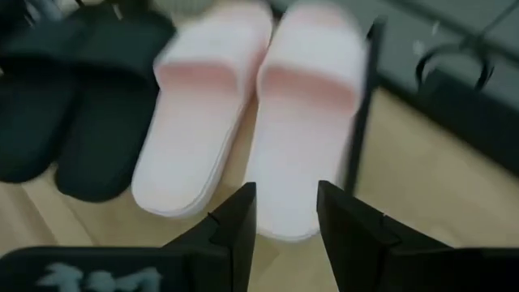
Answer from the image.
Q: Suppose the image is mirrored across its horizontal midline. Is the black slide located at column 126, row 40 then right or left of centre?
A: left
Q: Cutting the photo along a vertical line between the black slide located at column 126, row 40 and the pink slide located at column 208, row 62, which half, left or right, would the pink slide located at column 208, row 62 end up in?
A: right
